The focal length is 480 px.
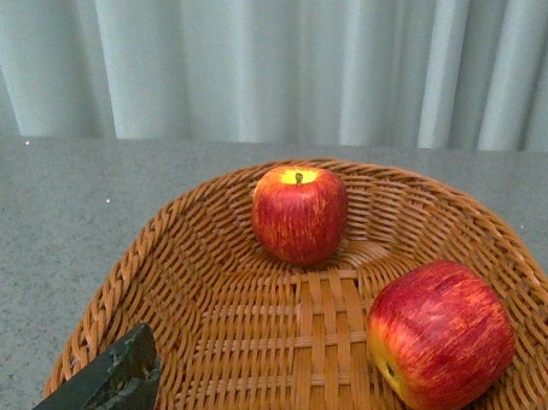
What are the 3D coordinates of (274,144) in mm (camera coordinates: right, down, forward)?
(2, -82, 656)

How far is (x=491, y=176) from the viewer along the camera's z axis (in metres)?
0.547

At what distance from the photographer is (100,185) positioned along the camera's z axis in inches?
21.10

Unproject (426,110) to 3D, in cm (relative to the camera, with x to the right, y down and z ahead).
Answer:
(19.8, -12.3, 61.9)

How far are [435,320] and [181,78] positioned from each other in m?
0.527

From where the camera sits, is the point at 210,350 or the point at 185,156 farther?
the point at 185,156

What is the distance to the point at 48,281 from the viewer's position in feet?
1.245

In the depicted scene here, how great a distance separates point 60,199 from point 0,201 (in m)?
0.059

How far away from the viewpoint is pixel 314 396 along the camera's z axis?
259mm

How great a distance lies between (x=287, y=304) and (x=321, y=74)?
15.47 inches

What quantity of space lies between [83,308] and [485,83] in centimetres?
53.8

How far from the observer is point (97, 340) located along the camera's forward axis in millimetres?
223

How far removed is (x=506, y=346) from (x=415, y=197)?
0.541ft

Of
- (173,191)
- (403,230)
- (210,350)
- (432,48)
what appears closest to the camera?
(210,350)

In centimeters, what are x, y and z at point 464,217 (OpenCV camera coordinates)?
(13.4, 0.9, 33.2)

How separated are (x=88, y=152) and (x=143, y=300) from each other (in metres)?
0.409

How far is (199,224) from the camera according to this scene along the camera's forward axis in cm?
35.3

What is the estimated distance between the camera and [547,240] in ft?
1.370

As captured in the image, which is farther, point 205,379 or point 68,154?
point 68,154

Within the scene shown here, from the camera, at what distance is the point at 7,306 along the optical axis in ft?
1.156

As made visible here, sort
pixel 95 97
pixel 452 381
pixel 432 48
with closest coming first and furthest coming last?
1. pixel 452 381
2. pixel 432 48
3. pixel 95 97

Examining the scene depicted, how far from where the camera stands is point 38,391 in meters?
0.282

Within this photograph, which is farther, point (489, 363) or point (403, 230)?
point (403, 230)
